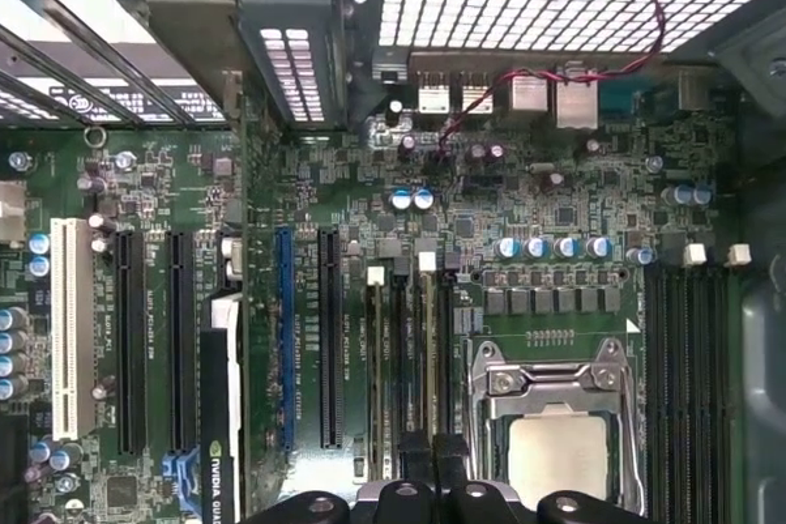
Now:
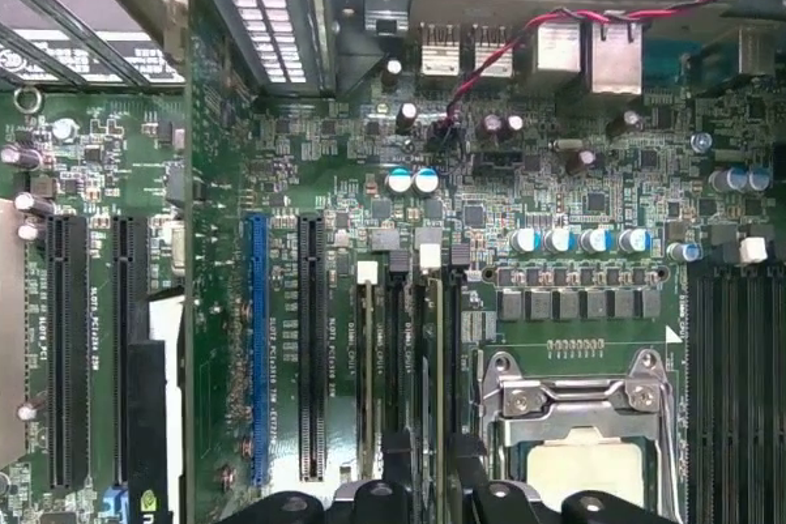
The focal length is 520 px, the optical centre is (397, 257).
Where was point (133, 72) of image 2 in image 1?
[181, 112]
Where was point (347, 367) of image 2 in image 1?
[359, 355]
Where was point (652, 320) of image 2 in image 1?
[614, 314]
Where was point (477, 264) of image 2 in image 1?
[466, 268]
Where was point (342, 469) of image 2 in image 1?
[356, 440]
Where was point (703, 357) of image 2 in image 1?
[657, 344]
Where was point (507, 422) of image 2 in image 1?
[492, 399]
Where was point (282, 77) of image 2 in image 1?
[305, 117]
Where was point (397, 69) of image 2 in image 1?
[398, 108]
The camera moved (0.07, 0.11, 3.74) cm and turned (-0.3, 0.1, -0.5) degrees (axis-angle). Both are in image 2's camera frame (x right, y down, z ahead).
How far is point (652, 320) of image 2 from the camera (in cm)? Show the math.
Match in image 1: (614, 314)
Lens distortion: small
With the camera's turn undone = (614, 314) rotated by (0.3, -0.1, 0.5) degrees = (612, 313)
Disparity in x = 612 - 652 = -40 px
Pixels from centre = 612 - 397 = 215 px
Depth = (focal length * move right - pixels from centre * move ahead) / disparity = (520 * 0.07 - 215 * 3.74) / (-40) = (36.4 - 804.1) / (-40) = -767.7 / (-40) = 19.2 cm
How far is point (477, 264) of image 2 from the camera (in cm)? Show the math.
Match in image 1: (466, 268)
Lens distortion: small
With the camera's turn undone = (466, 268) rotated by (0.3, -0.1, 0.5) degrees = (465, 266)
Disparity in x = 465 - 477 = -12 px
Pixels from centre = 465 - 397 = 68 px
Depth = (focal length * move right - pixels from centre * move ahead) / disparity = (520 * 0.07 - 68 * 3.74) / (-12) = (36.4 - 254.32) / (-12) = -217.92 / (-12) = 18.2 cm
